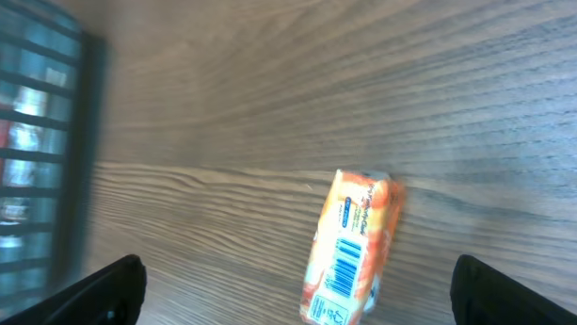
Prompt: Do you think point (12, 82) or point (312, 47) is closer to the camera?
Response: point (312, 47)

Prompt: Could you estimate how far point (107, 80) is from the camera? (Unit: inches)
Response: 15.1

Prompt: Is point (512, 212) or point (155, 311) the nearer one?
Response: point (512, 212)

